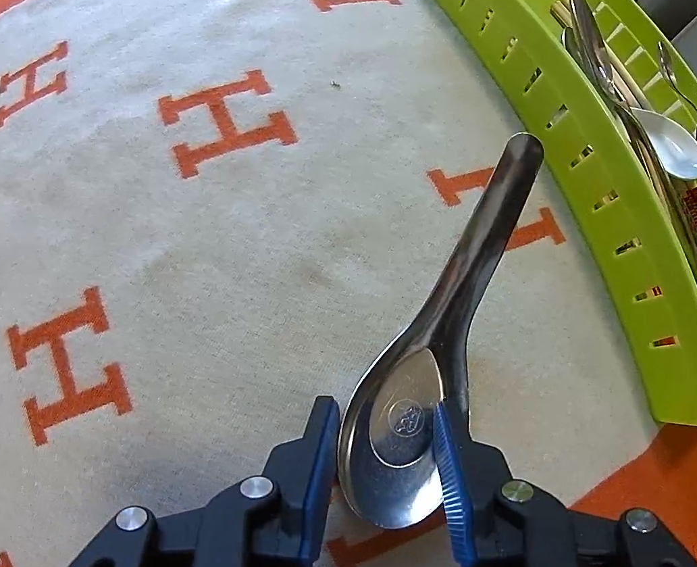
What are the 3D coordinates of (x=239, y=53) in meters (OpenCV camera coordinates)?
(-0.048, -0.099, 0.156)

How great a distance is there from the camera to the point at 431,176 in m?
0.15

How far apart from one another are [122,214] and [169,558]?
0.11 meters

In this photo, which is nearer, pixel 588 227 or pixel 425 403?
pixel 425 403

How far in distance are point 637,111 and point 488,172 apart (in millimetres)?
102

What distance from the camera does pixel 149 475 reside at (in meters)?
0.11

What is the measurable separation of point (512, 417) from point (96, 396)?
0.14 meters

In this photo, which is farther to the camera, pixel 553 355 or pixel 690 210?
pixel 690 210

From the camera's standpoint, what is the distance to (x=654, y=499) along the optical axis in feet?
0.40

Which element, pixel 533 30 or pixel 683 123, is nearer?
pixel 533 30

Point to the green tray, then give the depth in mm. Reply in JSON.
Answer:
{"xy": [518, 51], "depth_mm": 139}

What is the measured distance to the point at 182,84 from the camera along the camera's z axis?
148 mm

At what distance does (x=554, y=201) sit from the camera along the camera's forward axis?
0.15 m

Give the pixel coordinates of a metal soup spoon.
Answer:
(450, 289)

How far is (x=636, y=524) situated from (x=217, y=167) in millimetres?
158

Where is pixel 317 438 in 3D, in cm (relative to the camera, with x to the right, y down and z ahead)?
(-0.8, 3.7, 9.4)

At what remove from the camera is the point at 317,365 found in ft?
0.41

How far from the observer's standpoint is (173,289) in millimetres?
126

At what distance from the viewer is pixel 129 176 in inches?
5.29
